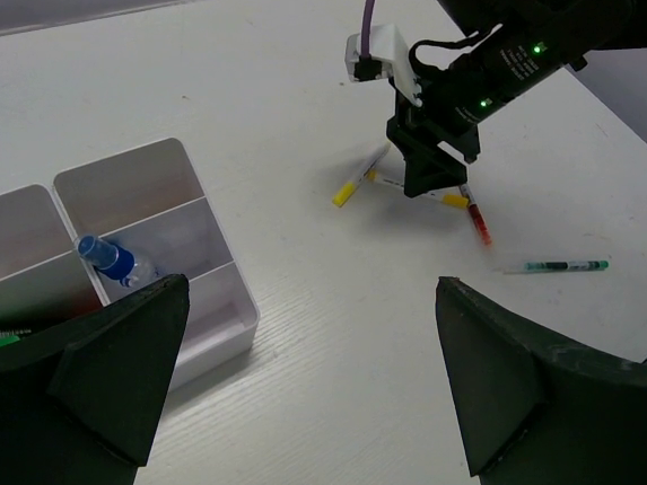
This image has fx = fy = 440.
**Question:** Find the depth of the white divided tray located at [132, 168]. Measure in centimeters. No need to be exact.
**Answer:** 34 cm from the camera.

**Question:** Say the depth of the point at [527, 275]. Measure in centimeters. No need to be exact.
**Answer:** Estimated at 50 cm.

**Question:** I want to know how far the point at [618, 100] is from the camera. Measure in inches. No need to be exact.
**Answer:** The camera is 28 in from the point at [618, 100].

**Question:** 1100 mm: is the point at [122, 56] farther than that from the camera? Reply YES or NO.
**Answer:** NO

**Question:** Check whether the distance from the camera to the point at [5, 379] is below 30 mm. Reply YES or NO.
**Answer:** NO

